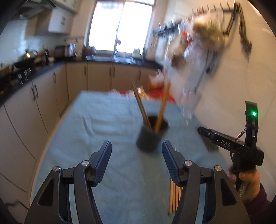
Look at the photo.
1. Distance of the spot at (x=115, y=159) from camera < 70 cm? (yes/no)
yes
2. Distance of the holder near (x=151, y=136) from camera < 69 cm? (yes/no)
yes
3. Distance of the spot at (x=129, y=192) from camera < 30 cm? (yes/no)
yes
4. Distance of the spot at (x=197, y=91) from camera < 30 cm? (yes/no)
no
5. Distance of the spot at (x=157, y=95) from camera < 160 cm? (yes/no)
yes
